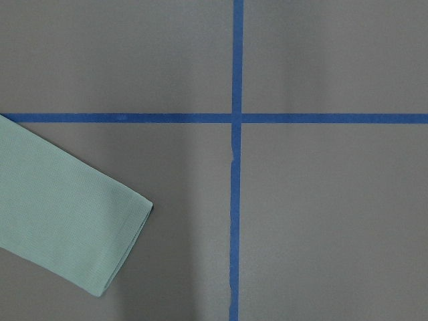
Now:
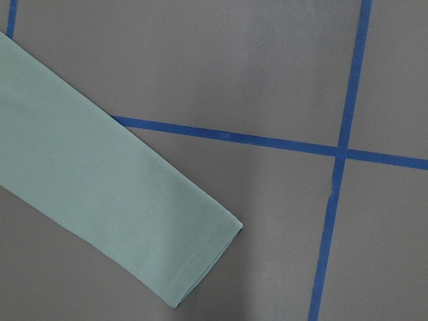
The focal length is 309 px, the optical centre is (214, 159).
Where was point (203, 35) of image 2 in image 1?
[82, 17]
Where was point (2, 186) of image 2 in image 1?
out of view
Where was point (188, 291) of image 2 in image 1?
[111, 278]
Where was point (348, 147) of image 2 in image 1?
[242, 112]
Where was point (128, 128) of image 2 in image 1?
[20, 123]
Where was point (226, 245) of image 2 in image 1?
[140, 226]
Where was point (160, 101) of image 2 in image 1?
[49, 91]
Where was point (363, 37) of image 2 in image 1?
[240, 1]
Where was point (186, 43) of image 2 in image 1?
[67, 27]
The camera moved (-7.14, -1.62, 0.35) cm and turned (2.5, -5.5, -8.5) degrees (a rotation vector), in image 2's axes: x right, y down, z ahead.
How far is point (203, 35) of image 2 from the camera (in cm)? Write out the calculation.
In image 1: (82, 17)
Lens distortion: small
Without the rotation = (82, 17) rotated by (-2.5, 5.5, 8.5) degrees = (138, 22)
Disparity in x = 138 - 203 = -65 px
Pixels from centre = 138 - 214 = -76 px
Depth = (focal length * move right - pixels from centre * move ahead) / disparity = (309 * (-7.14) - (-76) * 0.35) / (-65) = (-2206.26 - (-26.6)) / (-65) = -2179.66 / (-65) = 33.5 cm
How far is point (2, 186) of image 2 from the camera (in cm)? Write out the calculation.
In image 1: out of view, so can't triangulate
Depth ~ 37.3 cm
